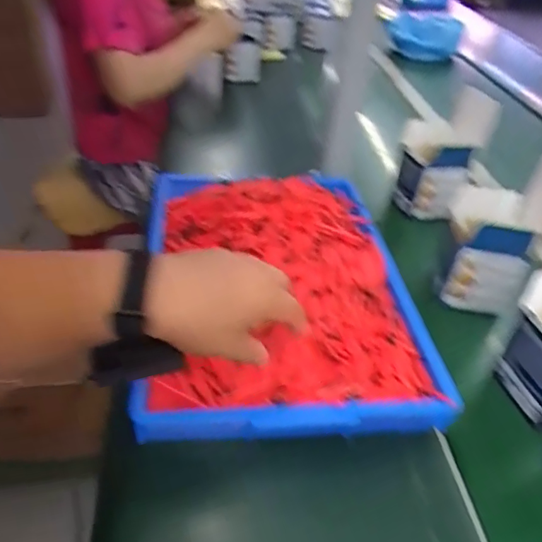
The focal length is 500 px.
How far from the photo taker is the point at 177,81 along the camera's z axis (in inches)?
43.62

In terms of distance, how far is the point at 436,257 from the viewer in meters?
0.803

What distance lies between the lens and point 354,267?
1.996 ft

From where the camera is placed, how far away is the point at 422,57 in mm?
1598

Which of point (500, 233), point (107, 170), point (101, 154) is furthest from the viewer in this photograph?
point (101, 154)

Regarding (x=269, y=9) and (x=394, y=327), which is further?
(x=269, y=9)

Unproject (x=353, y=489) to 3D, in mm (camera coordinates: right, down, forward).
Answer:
(70, 186, 425)

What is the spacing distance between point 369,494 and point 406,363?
129mm

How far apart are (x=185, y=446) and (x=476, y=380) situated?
13.35 inches

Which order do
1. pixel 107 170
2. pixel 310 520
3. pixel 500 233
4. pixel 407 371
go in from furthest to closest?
pixel 107 170 → pixel 500 233 → pixel 407 371 → pixel 310 520

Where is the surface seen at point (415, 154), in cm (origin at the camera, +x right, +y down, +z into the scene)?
(23.3, -18.8, 81.5)

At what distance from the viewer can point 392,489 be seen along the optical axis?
0.423m

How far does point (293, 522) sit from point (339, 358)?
156 millimetres

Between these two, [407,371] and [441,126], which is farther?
[441,126]

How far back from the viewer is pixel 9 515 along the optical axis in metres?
1.044

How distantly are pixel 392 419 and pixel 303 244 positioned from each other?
0.799ft

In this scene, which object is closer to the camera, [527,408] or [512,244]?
[527,408]

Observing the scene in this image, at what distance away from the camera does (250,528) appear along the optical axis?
0.410 meters

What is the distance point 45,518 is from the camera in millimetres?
1073

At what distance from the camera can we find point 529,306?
19.42 inches

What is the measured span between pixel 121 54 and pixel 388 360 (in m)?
0.774

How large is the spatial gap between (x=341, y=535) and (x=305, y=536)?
0.096 ft

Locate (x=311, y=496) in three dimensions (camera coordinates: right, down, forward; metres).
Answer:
(0.034, 0.191, 0.423)
